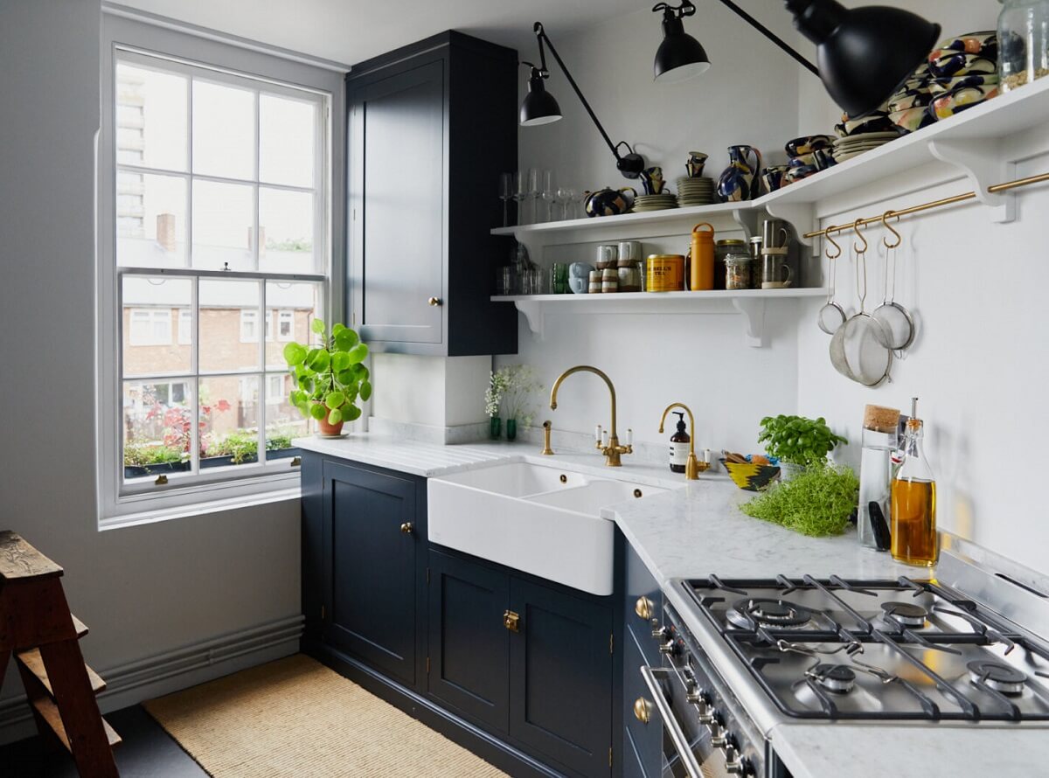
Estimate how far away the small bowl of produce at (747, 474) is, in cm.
242.4
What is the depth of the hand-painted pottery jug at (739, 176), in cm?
257.4
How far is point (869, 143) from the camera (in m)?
1.835
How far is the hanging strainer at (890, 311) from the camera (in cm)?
196.6
